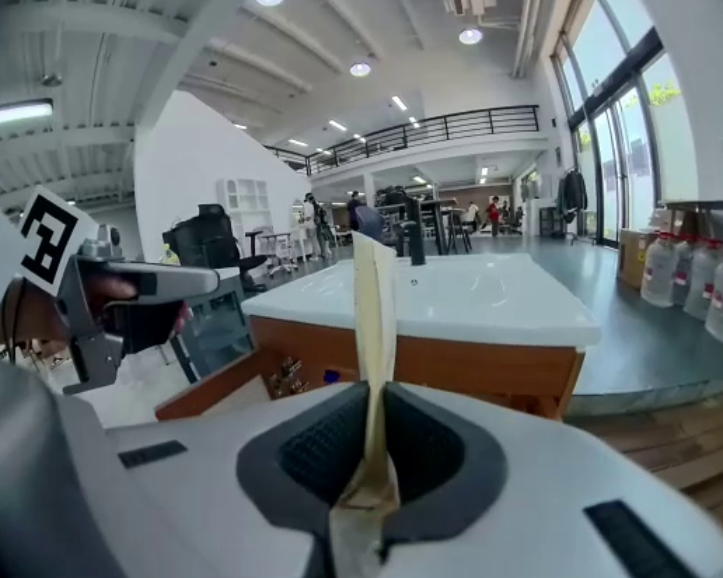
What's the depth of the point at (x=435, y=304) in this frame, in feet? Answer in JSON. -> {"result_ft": 0.9}
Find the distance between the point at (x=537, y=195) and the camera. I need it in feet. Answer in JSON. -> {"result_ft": 14.0}
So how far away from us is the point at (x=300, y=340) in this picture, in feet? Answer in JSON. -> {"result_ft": 1.2}
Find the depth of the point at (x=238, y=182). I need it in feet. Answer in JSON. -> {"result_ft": 11.5}
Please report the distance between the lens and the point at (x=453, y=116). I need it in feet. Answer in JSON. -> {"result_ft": 14.7}
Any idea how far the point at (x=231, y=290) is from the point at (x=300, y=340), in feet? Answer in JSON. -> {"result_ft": 3.0}
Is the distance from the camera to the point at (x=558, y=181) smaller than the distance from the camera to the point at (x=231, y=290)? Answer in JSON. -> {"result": false}
